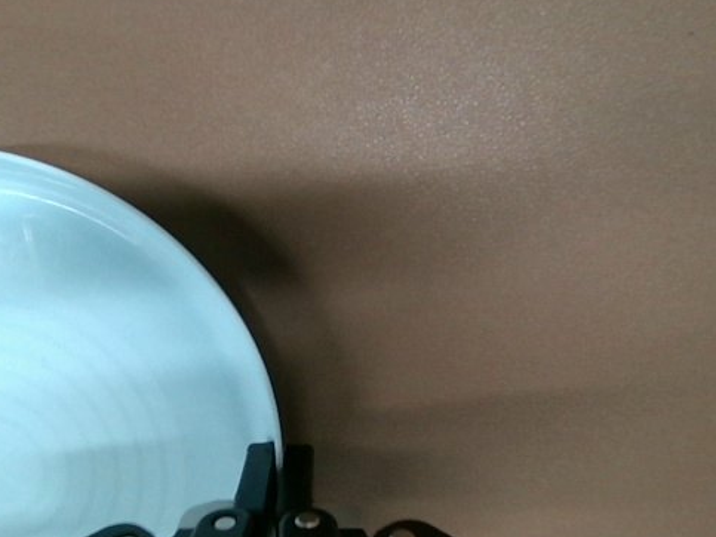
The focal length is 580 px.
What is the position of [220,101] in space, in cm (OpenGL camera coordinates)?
(-3.6, 4.3, -14.6)

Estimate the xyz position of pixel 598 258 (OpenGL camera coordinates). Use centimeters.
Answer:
(6.3, 0.3, -15.6)

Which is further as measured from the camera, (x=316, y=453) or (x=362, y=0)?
(x=316, y=453)

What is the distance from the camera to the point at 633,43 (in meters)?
0.147

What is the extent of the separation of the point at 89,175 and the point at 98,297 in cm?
3.3

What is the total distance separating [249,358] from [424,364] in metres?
0.048

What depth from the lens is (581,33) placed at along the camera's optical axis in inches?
5.75

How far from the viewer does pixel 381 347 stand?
15.9cm

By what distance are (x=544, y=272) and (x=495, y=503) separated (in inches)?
2.67

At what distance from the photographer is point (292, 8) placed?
143mm

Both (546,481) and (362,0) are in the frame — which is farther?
(546,481)

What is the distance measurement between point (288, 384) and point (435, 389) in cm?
4.1

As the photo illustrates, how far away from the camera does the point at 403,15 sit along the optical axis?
0.474 ft

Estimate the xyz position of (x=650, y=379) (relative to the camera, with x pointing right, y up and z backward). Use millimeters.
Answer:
(79, -30, -161)

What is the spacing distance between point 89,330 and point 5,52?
7.7 centimetres

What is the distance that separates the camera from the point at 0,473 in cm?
16.0

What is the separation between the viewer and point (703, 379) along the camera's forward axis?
16.2 cm

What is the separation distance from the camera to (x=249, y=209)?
0.498 ft

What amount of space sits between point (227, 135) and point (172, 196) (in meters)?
0.022

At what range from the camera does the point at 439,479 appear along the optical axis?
165mm
